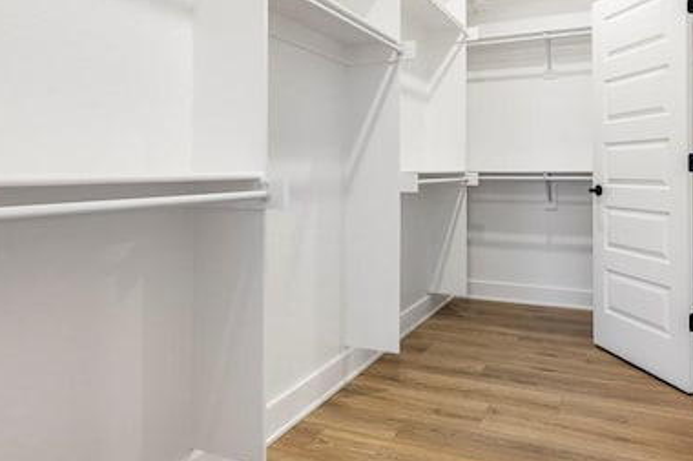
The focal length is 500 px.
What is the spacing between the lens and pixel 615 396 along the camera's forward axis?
7.52 ft

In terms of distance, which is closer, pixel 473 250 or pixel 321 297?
pixel 321 297

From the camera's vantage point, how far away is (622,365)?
2.64 metres

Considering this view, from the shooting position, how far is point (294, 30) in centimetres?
197

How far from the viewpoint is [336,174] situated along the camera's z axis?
2.36 meters

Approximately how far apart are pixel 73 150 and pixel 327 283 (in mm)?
1324

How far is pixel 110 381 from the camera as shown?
4.67ft

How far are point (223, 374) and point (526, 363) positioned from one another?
1752 millimetres

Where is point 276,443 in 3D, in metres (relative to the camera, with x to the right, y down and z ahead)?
(-0.25, 0.78, 2.03)

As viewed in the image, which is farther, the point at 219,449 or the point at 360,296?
the point at 360,296

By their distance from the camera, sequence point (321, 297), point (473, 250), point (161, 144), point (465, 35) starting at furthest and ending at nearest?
point (473, 250) > point (465, 35) > point (321, 297) > point (161, 144)

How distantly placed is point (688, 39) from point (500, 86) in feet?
5.19

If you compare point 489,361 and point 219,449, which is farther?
point 489,361

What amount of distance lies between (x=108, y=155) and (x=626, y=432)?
2.07 meters

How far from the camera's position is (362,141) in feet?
7.69

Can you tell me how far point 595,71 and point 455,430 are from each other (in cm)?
212

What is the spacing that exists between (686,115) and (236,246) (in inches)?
83.0

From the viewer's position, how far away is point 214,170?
4.85 feet

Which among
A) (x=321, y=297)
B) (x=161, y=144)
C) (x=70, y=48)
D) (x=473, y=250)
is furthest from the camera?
(x=473, y=250)

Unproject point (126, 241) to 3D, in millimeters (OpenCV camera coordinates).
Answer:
(-574, 18, 1412)

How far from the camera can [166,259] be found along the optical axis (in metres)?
1.53

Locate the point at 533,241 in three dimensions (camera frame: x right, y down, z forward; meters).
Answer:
(1.42, 0.07, 3.69)

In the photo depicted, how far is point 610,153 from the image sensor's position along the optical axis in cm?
267
